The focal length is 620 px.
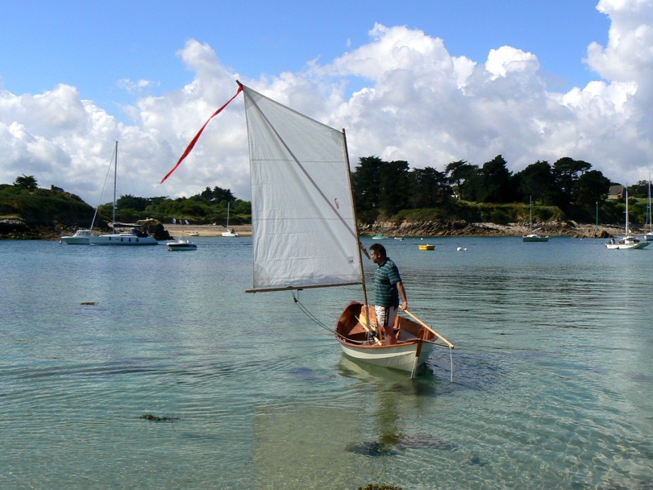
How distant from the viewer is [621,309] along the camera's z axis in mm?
28682

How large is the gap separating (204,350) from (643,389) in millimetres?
12109

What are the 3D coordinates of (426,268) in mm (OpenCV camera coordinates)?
(9444, 2251, 58929)

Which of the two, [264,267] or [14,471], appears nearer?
[14,471]

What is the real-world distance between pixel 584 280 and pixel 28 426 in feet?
137

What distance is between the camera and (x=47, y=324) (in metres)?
24.4

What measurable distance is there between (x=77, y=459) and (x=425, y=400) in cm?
706

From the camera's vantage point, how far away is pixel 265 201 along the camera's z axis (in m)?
15.9

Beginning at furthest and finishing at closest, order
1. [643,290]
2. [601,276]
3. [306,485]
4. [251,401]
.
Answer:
[601,276] → [643,290] → [251,401] → [306,485]

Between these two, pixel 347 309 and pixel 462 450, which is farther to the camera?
pixel 347 309

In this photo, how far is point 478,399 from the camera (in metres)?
13.6

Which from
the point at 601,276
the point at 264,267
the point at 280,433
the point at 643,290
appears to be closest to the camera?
the point at 280,433

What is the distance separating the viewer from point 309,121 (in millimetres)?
15547

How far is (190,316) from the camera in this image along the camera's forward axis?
27133 mm

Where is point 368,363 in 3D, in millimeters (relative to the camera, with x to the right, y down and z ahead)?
(1074, 3074, 16117)

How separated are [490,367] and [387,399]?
4.36 metres

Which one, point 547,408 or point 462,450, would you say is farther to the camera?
point 547,408

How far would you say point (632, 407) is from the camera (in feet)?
42.5

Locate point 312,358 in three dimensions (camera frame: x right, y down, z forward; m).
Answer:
(-0.41, 3.30, 18.15)

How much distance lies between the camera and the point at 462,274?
51.7 m

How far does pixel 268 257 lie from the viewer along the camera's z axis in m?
16.4

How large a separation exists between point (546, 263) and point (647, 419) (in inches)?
2222

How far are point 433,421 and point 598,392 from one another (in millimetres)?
4519
